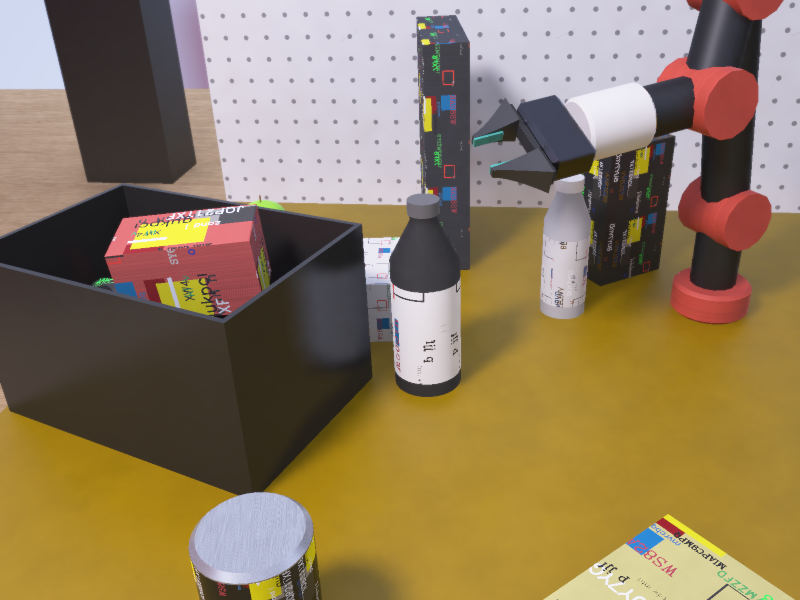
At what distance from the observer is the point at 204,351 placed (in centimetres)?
59.7

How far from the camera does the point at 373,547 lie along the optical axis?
60.2cm

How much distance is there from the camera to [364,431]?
2.392 feet

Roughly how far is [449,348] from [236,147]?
0.72m

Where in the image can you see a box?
(446,123)

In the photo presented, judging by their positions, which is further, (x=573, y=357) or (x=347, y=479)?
(x=573, y=357)

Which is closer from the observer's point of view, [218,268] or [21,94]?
[218,268]

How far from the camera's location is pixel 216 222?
0.69 meters

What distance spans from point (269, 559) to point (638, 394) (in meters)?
0.44

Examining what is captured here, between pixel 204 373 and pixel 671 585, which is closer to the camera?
pixel 671 585

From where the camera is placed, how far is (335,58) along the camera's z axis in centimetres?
122.6

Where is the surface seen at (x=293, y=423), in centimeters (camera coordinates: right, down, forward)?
(-9.3, 10.7, 68.5)

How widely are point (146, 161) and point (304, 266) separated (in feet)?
10.81

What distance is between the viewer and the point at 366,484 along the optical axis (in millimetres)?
665

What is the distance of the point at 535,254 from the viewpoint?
105.0 cm

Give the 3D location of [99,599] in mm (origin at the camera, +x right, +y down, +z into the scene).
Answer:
(-217, 216, 569)

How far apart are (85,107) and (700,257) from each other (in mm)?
3374

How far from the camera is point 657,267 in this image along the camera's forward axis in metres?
0.99
